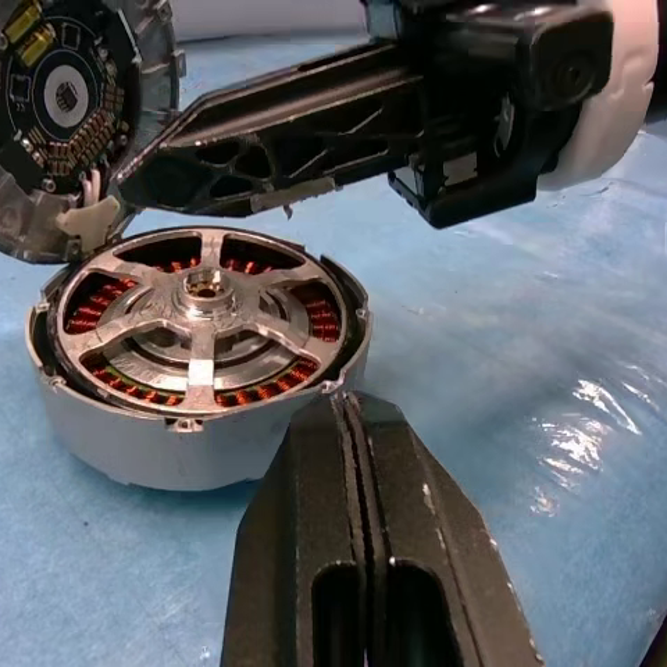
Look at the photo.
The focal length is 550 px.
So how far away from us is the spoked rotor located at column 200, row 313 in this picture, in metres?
Somewhere near 0.151 m.
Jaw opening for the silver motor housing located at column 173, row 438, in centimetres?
Around 8.8 cm, I'd say.
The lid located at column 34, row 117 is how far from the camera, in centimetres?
It's about 13.8 cm away.
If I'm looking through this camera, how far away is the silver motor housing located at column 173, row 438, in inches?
I'd say 5.1 in.
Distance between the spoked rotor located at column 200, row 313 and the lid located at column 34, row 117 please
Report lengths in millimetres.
It comes to 65 mm.
